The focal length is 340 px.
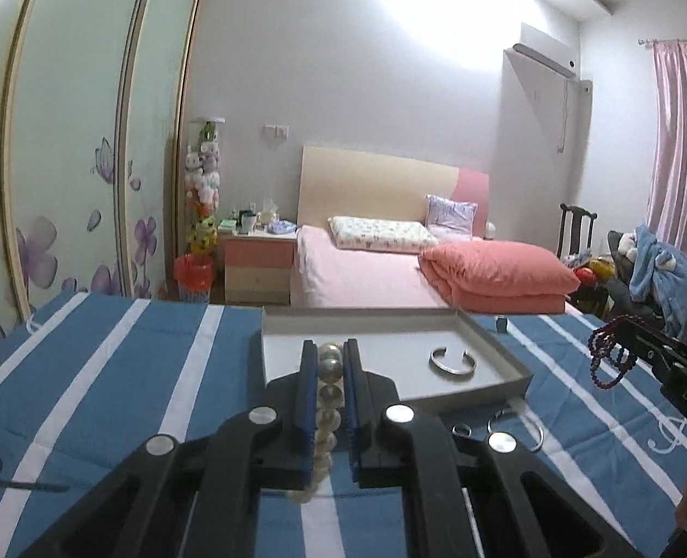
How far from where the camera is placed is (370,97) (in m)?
2.096

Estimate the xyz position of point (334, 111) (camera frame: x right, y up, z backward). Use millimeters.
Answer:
(-52, 1145, -2091)

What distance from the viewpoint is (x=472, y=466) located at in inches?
2.51

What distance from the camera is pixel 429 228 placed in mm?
2252

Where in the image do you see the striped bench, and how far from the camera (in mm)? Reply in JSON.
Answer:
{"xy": [113, 377], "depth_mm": 306}

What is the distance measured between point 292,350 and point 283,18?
2.357 metres

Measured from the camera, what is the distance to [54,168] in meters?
0.734

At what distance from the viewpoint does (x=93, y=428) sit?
0.230 m

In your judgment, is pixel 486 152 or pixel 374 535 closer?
pixel 374 535

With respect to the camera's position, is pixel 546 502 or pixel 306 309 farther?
pixel 306 309

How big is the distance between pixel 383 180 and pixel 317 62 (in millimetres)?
969

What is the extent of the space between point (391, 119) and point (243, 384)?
7.423ft

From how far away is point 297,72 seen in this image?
194.9 cm

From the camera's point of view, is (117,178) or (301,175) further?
(301,175)

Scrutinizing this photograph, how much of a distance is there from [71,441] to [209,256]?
76.51 inches

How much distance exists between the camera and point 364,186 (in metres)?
2.240

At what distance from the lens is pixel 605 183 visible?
2213 millimetres

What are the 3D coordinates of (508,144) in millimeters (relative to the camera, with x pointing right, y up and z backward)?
(1393, 1108, -2385)
